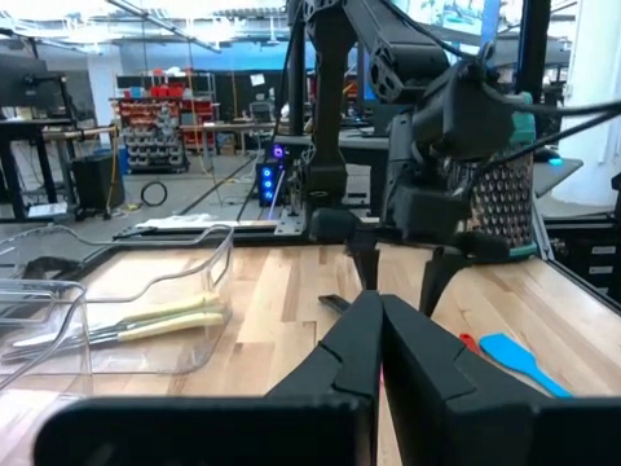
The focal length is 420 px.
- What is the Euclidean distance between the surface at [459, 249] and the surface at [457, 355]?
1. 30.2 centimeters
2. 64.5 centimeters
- 1
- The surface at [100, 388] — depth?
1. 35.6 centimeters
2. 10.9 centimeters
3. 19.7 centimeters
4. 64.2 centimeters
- 1
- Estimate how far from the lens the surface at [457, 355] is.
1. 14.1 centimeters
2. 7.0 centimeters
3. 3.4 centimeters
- 2
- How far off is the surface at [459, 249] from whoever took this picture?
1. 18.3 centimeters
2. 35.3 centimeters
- 2
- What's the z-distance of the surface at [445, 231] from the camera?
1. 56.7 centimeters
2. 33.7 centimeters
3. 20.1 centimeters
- 2
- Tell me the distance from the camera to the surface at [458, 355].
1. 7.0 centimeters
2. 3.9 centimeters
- 1
